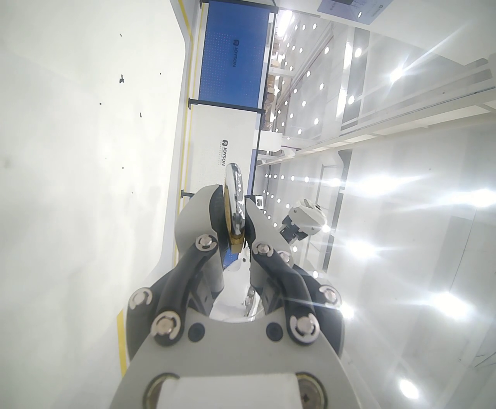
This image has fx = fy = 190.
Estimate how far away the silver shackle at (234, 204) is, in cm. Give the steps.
True size ≈ 5.7 cm
Edge pixels: (232, 162), (237, 254)
Apparent size = √((237 − 232)² + (254 − 162)²) = 92 px
Depth = focal length × true size ÷ apparent size = 190 × 5.7 ÷ 92 = 11.8 cm
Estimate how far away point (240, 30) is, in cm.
254.2
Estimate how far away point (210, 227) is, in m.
0.102
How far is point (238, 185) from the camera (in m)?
0.109
